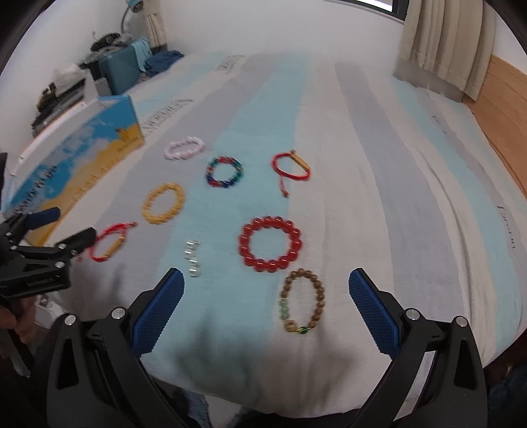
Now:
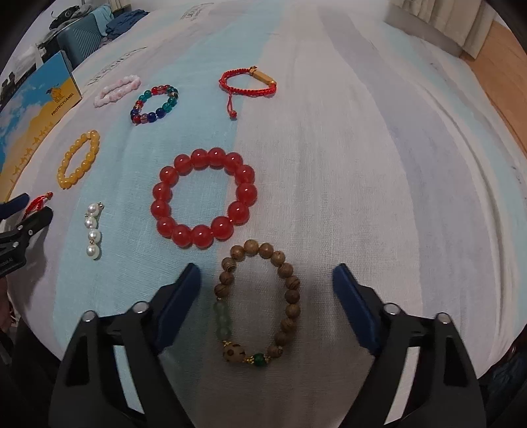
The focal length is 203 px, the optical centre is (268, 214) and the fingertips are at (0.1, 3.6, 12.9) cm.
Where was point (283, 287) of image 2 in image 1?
[315, 292]
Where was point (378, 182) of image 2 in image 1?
[372, 239]
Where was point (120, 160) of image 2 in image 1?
[206, 213]
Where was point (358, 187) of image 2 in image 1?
[359, 242]
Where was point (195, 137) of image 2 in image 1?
[261, 204]
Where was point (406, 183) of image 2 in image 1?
[388, 239]
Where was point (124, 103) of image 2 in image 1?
[195, 163]
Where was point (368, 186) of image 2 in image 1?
[365, 241]
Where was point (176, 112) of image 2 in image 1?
[243, 182]
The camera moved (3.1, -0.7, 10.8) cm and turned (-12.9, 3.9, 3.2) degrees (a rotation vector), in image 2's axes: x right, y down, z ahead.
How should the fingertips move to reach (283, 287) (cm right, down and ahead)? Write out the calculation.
Match in image 1: (315, 292)
Lens distortion: too large to triangulate
Estimated depth ≈ 10.6 cm
Right of the camera ≈ 0.8 cm
Down from the camera ≈ 4.0 cm
Offset = (right, down, depth) - fingertips = (0.8, 4.0, 10.6) - (0.1, 3.6, 12.9) = (0.7, 0.4, -2.3) cm
Between the fingers? yes
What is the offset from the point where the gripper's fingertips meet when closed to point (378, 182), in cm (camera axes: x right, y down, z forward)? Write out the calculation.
Match in image 1: (372, 239)
Lens distortion: too large to triangulate
Estimated depth ≈ 13.9 cm
Right of the camera ≈ 8.4 cm
Down from the camera ≈ -2.4 cm
Offset = (right, down, depth) - fingertips = (8.4, -2.4, 13.9) - (0.1, 3.6, 12.9) = (8.3, -6.0, 1.0) cm
Between the fingers? no
